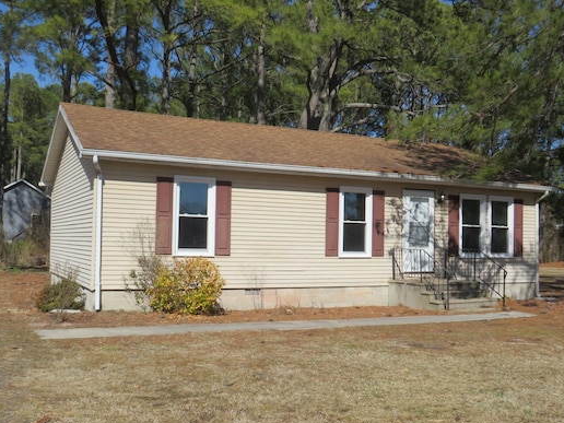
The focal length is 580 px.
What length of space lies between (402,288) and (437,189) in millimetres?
2663

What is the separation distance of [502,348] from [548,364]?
1134mm

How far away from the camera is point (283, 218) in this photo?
1260 cm

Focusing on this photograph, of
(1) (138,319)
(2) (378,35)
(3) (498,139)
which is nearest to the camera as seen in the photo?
(1) (138,319)

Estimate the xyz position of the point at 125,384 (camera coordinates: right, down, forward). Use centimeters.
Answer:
(-163, 180, 596)

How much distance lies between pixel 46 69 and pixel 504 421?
25554 millimetres

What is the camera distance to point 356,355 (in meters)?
7.66

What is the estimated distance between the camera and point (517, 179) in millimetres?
15319

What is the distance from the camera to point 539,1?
1082 cm

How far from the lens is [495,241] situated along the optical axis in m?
15.0

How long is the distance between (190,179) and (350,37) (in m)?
10.4

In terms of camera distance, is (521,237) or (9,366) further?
(521,237)

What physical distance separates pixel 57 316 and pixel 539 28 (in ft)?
33.9

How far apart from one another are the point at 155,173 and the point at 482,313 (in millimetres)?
7621

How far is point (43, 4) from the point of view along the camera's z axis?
2031 cm

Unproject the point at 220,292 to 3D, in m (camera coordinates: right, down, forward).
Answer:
(-1.23, 1.61, 11.49)

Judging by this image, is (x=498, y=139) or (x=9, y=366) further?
(x=498, y=139)

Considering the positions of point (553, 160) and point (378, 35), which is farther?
point (553, 160)

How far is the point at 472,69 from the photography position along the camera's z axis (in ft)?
41.0

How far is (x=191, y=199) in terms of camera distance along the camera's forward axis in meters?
11.8

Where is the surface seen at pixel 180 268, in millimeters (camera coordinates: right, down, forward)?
(-1941, 1091, 11062)

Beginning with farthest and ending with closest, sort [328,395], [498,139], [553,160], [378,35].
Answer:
[553,160] > [378,35] > [498,139] > [328,395]

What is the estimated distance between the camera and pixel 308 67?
22.1 m
